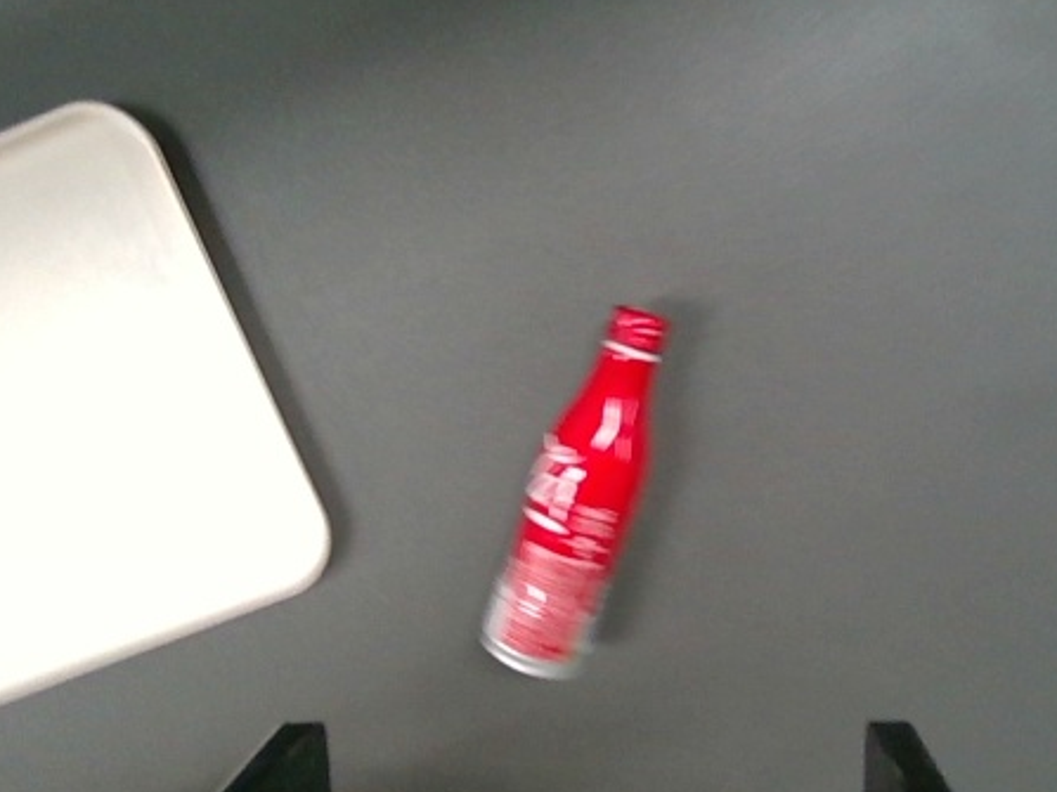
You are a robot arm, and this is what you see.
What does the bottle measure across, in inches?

2.1 inches.

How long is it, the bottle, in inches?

7.4 inches.

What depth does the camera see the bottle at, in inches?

17.1 inches.

